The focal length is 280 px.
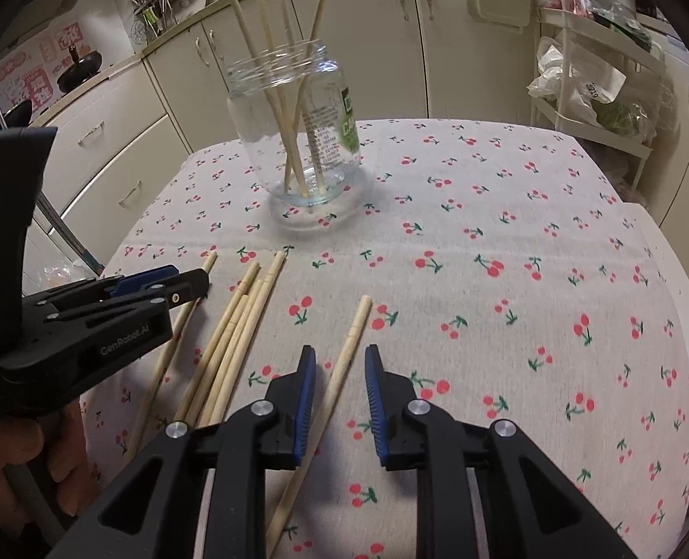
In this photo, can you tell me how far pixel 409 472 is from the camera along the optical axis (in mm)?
95

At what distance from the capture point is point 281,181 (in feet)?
0.63

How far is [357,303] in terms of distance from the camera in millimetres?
151

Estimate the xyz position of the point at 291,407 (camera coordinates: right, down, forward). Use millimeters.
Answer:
(-17, 41, 82)

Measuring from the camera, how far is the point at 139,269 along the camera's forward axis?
211mm

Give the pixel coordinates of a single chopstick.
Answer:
[339, 383]

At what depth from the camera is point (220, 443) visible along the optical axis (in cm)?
6.7

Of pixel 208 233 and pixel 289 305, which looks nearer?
pixel 289 305

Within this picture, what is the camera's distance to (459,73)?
64.6 cm

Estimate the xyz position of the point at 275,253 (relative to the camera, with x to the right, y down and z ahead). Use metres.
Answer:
(-0.047, -0.018, 0.186)

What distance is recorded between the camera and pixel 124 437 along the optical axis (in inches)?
4.63

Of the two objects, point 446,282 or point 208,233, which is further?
point 208,233

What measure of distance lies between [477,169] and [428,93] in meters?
0.77

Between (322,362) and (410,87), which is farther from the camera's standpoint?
(410,87)

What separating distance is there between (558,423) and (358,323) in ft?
0.38

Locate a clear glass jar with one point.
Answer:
(296, 131)

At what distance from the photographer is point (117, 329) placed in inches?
3.36

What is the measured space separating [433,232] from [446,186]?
52mm

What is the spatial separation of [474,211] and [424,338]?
0.10m
